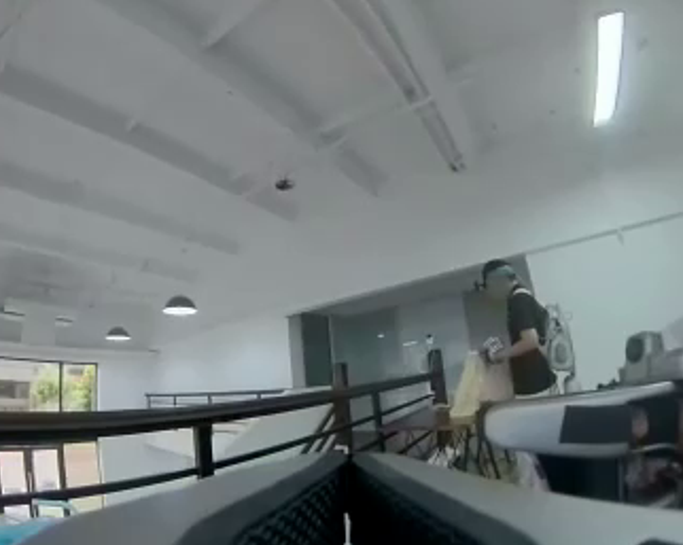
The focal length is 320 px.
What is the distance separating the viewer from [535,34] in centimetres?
223.5

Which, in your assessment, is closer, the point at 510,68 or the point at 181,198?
the point at 510,68

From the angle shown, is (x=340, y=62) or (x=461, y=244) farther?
(x=461, y=244)

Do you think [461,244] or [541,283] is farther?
[461,244]

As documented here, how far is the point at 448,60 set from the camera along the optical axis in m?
2.617

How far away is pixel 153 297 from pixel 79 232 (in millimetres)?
2609

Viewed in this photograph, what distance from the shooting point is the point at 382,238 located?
455.7 cm

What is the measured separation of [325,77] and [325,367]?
15.659 feet

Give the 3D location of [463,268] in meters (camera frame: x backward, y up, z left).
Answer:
(-3.865, 0.064, -1.524)

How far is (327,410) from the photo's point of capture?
412.7 centimetres

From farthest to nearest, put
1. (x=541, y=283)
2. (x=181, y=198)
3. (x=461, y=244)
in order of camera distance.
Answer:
(x=181, y=198)
(x=461, y=244)
(x=541, y=283)

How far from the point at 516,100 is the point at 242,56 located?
281.0 cm

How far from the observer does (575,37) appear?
7.081 ft

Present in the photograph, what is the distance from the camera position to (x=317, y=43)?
251.5 centimetres

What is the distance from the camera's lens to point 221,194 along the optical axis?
182.84 inches

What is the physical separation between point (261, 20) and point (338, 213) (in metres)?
3.067

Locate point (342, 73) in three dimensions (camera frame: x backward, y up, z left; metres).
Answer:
(-2.845, 1.927, -0.009)

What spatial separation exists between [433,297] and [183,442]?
6144 millimetres

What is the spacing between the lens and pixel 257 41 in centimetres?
243.7

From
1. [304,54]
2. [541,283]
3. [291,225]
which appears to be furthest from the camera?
[291,225]

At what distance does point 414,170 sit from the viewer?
4323 mm

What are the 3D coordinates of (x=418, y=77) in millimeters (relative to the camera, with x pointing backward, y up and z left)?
(-2602, 1749, -682)

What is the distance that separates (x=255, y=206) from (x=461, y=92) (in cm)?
339.3
